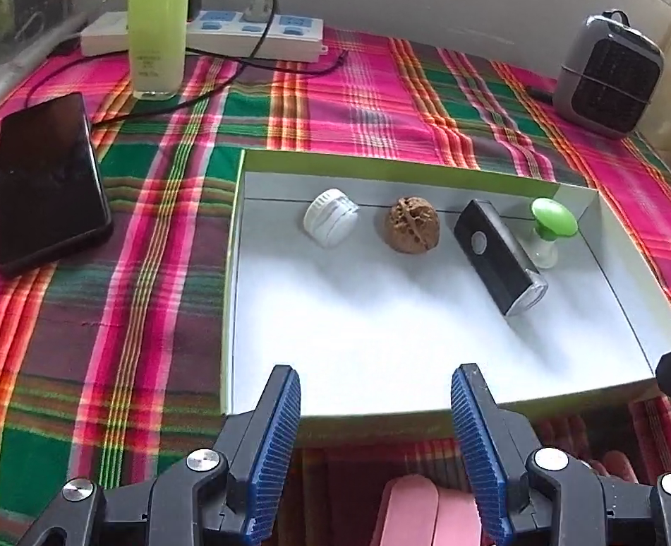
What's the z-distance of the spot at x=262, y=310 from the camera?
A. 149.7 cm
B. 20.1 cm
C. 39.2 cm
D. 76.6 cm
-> B
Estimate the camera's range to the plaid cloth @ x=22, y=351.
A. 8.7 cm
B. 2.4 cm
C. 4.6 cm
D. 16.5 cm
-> D
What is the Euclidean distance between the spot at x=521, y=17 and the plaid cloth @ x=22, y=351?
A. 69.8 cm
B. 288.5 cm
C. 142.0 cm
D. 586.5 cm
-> A
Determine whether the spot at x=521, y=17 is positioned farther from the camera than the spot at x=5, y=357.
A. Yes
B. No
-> A
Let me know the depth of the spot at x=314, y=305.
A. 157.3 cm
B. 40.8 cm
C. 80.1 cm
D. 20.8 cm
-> D
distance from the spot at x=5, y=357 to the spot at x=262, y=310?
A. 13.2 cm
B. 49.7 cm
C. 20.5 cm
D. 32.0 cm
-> A
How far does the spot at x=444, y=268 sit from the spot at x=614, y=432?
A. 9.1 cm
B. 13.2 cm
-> B
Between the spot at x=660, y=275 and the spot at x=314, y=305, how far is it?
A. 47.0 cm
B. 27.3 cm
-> B
